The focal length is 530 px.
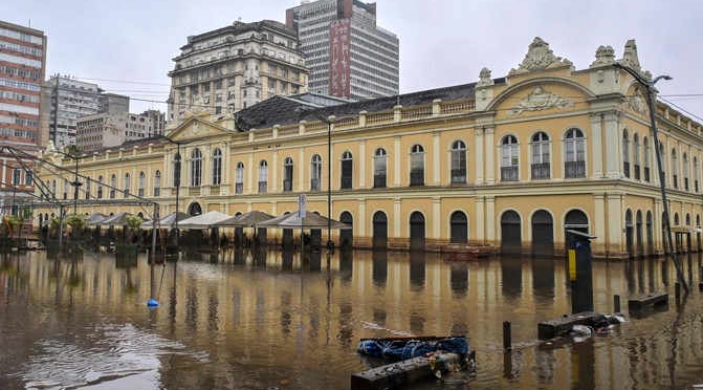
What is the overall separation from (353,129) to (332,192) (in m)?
5.07

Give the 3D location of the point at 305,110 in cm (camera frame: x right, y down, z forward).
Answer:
(-416, -748, 4729)

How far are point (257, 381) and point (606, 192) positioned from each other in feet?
90.9

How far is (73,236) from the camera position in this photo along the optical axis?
47764mm

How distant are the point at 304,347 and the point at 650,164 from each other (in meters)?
32.3

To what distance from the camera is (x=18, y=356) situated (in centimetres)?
783

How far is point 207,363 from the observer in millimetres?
7762

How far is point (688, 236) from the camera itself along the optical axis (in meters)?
40.2

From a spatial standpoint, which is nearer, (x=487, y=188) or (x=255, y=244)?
(x=487, y=188)

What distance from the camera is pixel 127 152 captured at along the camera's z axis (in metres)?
57.4

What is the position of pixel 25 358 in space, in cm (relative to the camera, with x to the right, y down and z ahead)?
(-503, 251, 778)

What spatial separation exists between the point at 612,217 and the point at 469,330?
22.6 m

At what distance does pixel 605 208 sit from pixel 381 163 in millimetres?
15394

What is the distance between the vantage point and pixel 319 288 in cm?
1713

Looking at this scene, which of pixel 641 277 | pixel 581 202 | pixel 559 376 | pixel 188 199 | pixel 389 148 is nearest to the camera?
pixel 559 376

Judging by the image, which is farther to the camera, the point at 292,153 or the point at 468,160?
the point at 292,153

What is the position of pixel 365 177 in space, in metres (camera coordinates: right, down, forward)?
(0.98, -1.28, 40.00)

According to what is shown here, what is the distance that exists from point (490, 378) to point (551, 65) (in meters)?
28.4

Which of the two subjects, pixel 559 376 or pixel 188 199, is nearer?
pixel 559 376

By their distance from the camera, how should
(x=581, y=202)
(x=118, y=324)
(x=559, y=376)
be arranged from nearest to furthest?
1. (x=559, y=376)
2. (x=118, y=324)
3. (x=581, y=202)

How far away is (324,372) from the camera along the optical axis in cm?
744

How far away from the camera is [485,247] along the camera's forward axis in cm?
3232

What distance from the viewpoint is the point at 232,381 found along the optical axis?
6910 mm
